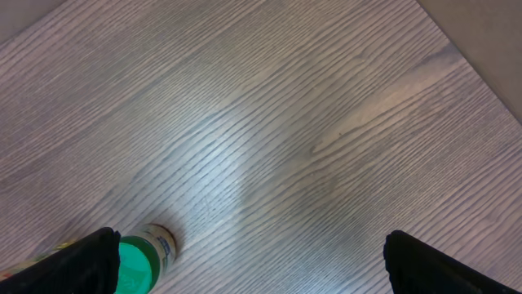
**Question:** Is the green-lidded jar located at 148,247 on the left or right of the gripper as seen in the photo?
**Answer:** left

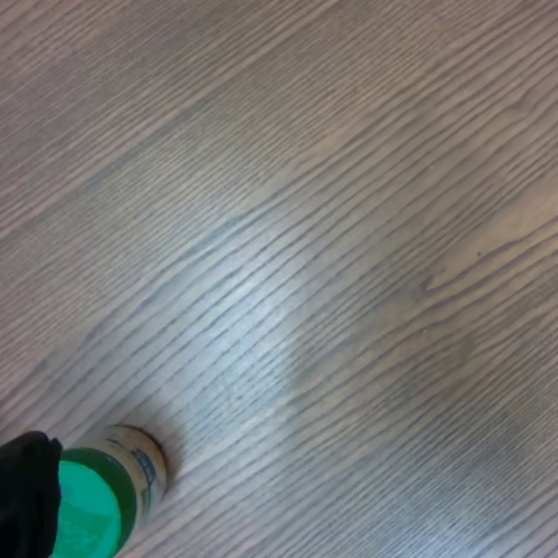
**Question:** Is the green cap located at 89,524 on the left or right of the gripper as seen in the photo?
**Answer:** left

